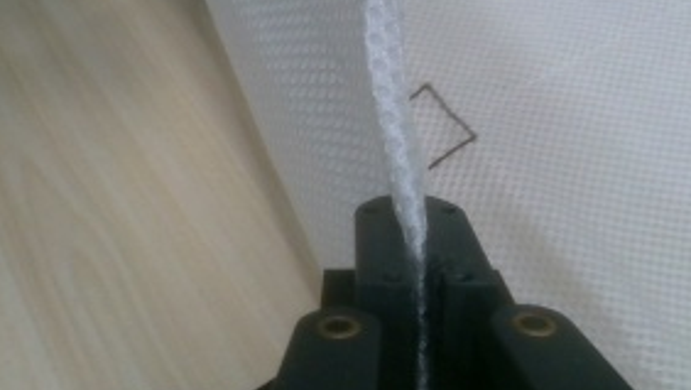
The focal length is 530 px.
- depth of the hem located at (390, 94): 10.2 centimeters
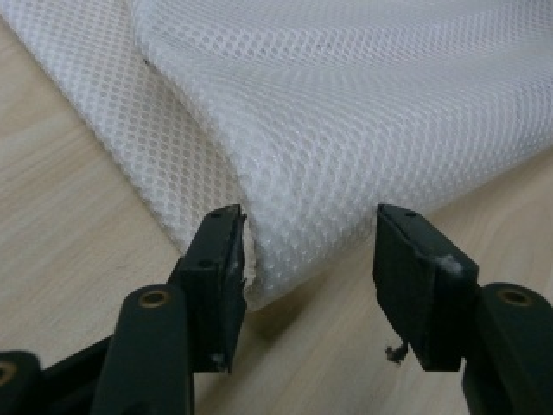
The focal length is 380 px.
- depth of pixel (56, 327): 11.1 centimeters
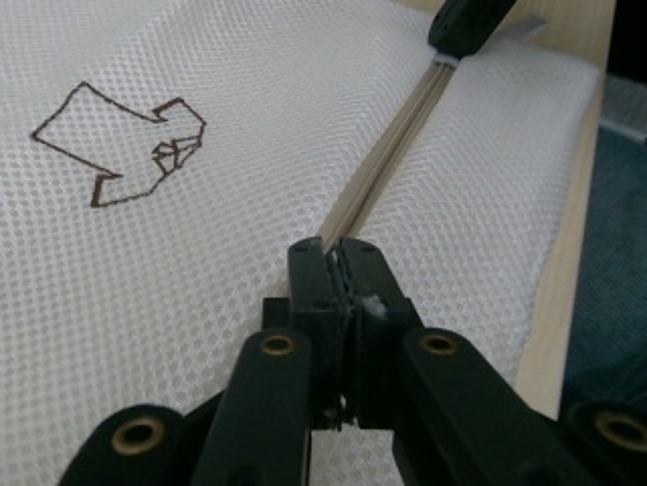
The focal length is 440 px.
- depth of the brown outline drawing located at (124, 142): 17.2 centimeters
